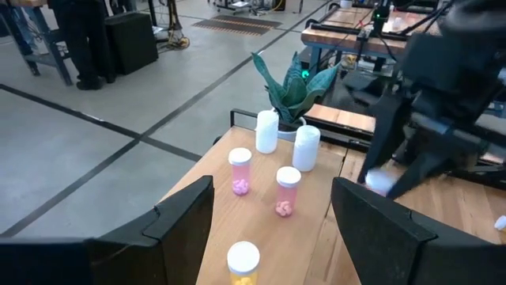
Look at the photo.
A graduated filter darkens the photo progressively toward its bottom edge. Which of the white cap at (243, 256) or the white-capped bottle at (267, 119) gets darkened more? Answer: the white cap
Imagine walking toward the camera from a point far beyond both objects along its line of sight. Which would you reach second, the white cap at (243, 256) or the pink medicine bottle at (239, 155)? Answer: the white cap
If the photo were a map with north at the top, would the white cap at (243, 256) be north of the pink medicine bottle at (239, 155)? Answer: no
